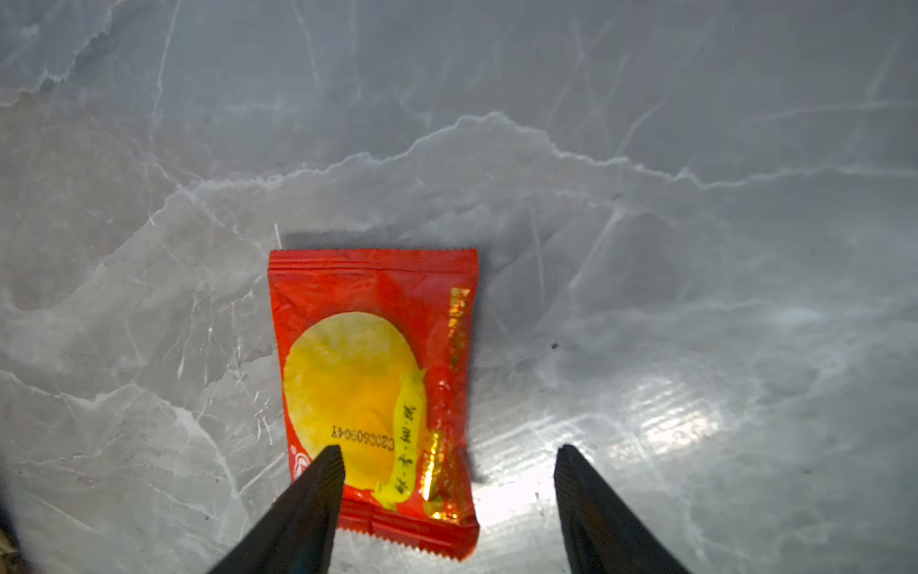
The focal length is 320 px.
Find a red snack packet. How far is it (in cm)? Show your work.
Position in the image: (371, 312)
Edges: (373, 249), (374, 534)
Size in the image = sqrt((374 - 373)^2 + (534 - 249)^2) = 285 px
Physical size ≈ 10.1 cm
Depth = focal length * physical size / size in the image = 320 * 10.1 / 285 = 11.3 cm
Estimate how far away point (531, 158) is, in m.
0.109
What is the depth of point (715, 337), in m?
0.103
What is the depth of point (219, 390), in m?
0.155
